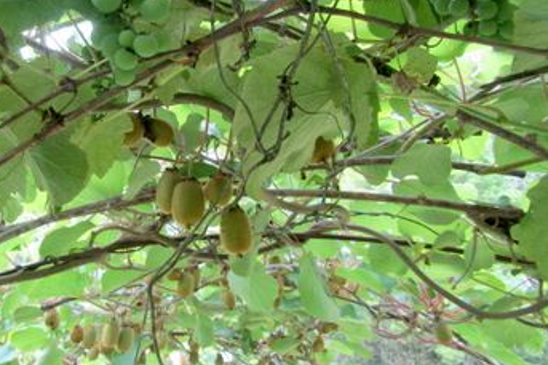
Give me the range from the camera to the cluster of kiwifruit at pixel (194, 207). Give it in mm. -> about 1106 millimeters
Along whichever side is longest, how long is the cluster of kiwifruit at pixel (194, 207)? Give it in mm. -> about 123 millimeters
